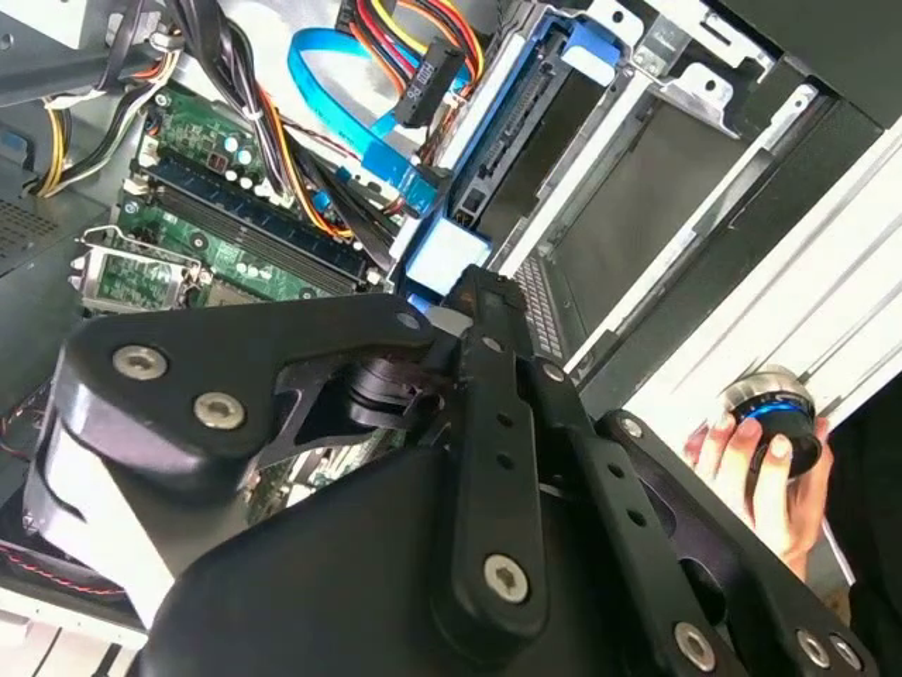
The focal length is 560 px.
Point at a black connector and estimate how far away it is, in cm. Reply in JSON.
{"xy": [426, 82], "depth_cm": 15.1}
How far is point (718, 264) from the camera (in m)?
0.184
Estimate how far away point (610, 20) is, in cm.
16.2
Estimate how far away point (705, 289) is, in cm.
18.9
